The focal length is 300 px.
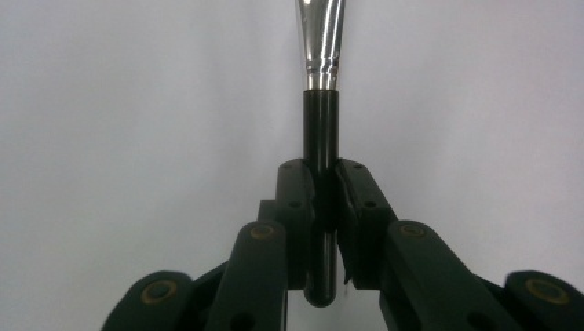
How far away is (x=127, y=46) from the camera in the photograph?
0.134 m

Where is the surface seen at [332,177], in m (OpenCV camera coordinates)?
(0.012, 0.003, 0.092)

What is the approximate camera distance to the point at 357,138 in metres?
0.143

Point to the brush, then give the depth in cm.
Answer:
(321, 138), 8.8 cm

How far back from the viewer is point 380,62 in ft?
0.490

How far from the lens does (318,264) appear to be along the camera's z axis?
91 millimetres

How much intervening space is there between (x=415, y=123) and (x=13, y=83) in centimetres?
18.1

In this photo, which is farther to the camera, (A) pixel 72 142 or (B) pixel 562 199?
(B) pixel 562 199

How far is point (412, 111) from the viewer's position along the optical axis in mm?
148

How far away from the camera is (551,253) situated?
0.149 metres

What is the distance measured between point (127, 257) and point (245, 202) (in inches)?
2.09

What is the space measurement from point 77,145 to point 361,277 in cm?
12.6

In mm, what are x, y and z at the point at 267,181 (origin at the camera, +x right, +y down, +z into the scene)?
(-11, 7, 134)

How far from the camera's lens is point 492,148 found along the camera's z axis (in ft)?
0.497

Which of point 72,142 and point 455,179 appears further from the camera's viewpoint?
point 455,179

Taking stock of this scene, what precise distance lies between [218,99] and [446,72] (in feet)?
0.382

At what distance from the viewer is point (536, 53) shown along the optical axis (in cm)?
16.3

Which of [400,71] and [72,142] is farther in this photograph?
[400,71]
